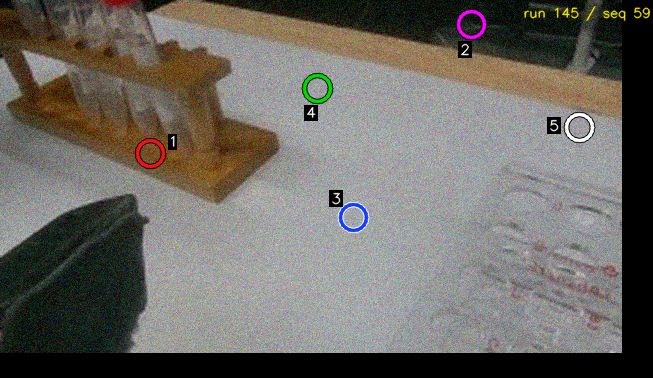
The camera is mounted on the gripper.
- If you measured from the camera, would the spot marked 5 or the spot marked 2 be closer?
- the spot marked 5
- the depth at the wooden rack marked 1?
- about 35.3 cm
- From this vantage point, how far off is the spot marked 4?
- about 43.3 cm
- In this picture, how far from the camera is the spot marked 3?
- about 30.1 cm
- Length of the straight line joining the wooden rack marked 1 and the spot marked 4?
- about 15.3 cm
